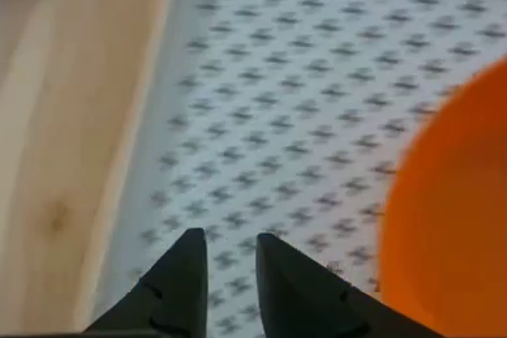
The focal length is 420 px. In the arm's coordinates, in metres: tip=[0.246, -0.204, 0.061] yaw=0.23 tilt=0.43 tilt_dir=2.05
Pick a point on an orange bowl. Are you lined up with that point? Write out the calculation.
Orange bowl: pixel (506, 199)
Spot straight below the gripper: (239, 235)
Gap right in the picture ≈ 0.095 m
Gap up in the picture ≈ 0.015 m
Picture right, in the arm's axes = (cos(yaw), sin(yaw)) = (cos(0.23), sin(0.23)) = (0.974, 0.228)
Picture up, in the arm's axes = (-sin(yaw), cos(yaw)) = (-0.228, 0.974)
Move = gap right × picture right + gap up × picture up = 0.095 × (0.974, 0.228) + 0.015 × (-0.228, 0.974) = (0.089, 0.036) m
Goal = tip + move = (0.246, -0.204) + (0.089, 0.036) = (0.335, -0.168) m
Length of the move = √(0.089² + 0.036²) = 0.096 m
Lined up (within 0.02 m)? 0.096 ≥ 0.02, so no
